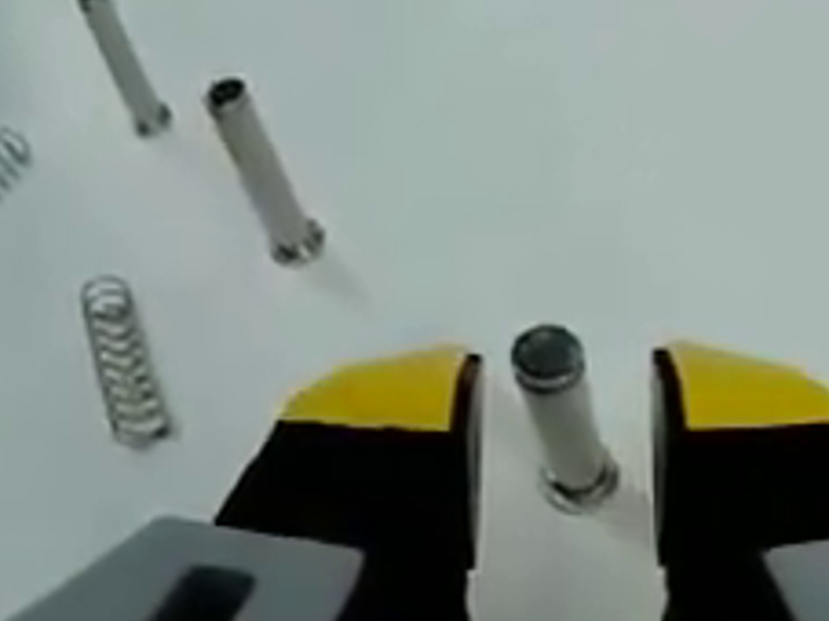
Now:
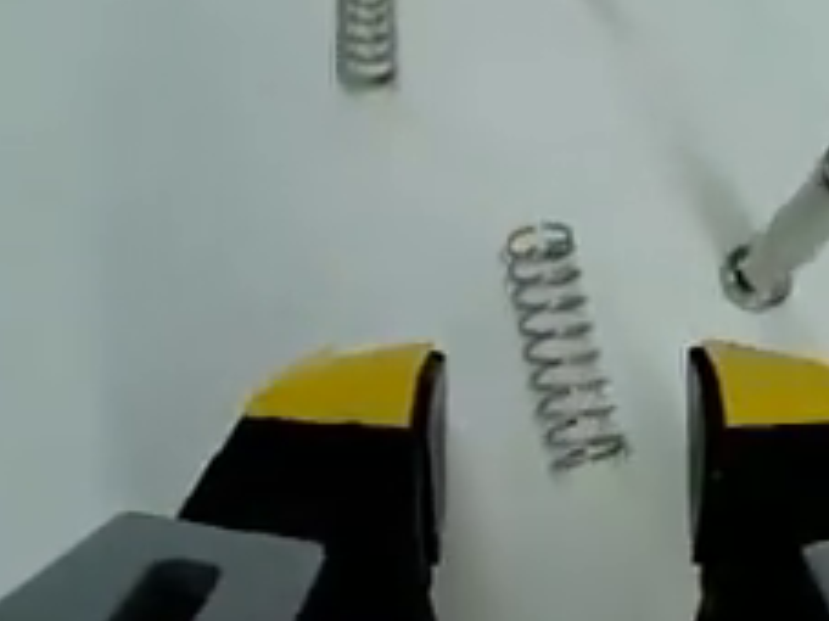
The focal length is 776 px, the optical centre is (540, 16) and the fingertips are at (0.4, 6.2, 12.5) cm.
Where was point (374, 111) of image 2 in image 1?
[161, 460]
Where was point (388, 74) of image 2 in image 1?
[164, 426]
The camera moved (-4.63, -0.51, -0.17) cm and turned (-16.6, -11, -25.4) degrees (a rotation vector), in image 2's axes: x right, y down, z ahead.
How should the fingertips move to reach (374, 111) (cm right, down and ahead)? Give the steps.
Match in image 1: (161, 460)
Lens distortion: too large to triangulate
Estimated depth ≈ 18.7 cm
Right of the camera = (x − centre x) × depth ÷ focal length = (374 − 540) × 18.7 ÷ 776 = -4.0 cm
Down from the camera = (y − centre y) × depth ÷ focal length = (111 − 16) × 18.7 ÷ 776 = 2.3 cm
From the fingertips = (right, down, depth) − fingertips = (-4.0, 2.3, 18.7) − (0.4, 6.2, 12.5) = (-4.4, -3.9, 6.2) cm
Between the fingers? no
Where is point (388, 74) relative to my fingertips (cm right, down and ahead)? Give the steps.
Match in image 1: (164, 426)
Lens distortion: too large to triangulate
Estimated depth ≈ 19.2 cm
Right of the camera = (x − centre x) × depth ÷ focal length = (388 − 540) × 19.2 ÷ 776 = -3.8 cm
Down from the camera = (y − centre y) × depth ÷ focal length = (74 − 16) × 19.2 ÷ 776 = 1.4 cm
From the fingertips = (right, down, depth) − fingertips = (-3.8, 1.4, 19.2) − (0.4, 6.2, 12.5) = (-4.2, -4.8, 6.7) cm
Between the fingers? no
